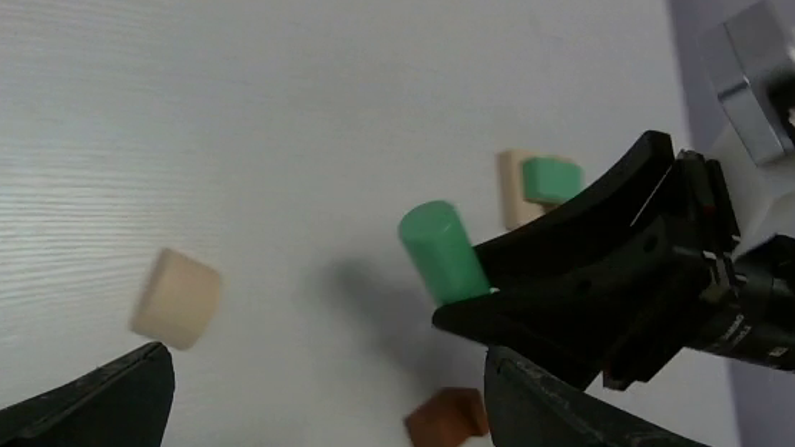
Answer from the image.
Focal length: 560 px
Does the mint green block near 431,231 sit sideways between the tan block near 179,300 and the image's right edge?
yes

If detections are sorted by top-left-origin y in ascending order, which comes first, the mint green block near 431,231 or the dark brown notched block near 450,417?
the mint green block

